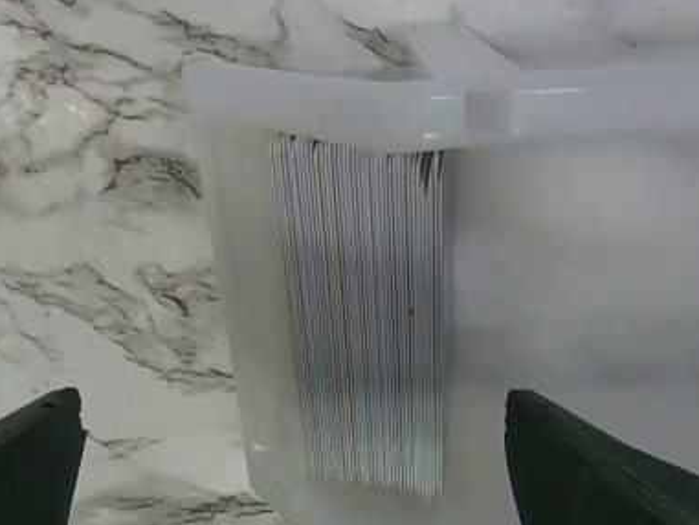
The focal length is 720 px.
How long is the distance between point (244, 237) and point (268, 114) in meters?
0.035

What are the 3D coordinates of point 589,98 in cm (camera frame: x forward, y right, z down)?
(11.6, 3.8, -2.6)

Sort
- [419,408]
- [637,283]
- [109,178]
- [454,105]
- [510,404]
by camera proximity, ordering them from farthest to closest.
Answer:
[637,283], [109,178], [419,408], [510,404], [454,105]

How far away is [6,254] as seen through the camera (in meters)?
0.205

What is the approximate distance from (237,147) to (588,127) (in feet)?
0.234

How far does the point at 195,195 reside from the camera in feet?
0.659

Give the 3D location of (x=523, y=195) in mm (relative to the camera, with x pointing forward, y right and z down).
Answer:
(205, 49, -18)

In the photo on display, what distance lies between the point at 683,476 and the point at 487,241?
0.396 ft

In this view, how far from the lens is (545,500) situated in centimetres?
12.1

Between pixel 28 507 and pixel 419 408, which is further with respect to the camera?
pixel 419 408

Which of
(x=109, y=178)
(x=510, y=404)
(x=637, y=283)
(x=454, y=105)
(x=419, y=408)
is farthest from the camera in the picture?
(x=637, y=283)

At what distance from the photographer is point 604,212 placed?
8.20 inches

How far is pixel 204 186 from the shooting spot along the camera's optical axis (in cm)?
19.7

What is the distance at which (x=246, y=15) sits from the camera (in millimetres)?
182

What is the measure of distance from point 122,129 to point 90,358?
75mm

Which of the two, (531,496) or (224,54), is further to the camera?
(224,54)

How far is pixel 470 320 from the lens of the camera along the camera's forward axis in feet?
0.725

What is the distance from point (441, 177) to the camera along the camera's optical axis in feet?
0.479

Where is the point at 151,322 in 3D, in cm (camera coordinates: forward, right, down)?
(21.7, -6.1, 1.8)

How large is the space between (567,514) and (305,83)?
83mm

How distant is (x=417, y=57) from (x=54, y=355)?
0.461 feet

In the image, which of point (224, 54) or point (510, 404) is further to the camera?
point (224, 54)

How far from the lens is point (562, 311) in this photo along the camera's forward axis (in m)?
0.221
